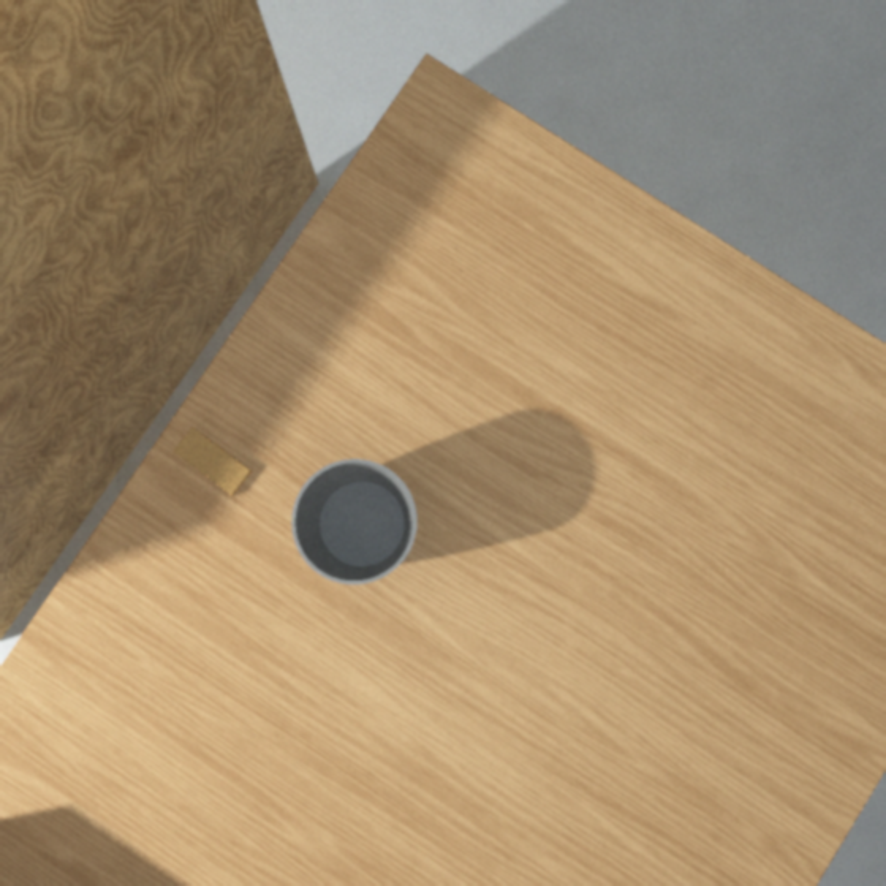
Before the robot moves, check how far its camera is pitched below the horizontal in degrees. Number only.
84
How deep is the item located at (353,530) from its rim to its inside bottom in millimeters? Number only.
96
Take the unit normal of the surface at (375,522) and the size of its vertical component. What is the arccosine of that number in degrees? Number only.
0
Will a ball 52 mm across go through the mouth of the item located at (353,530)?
yep
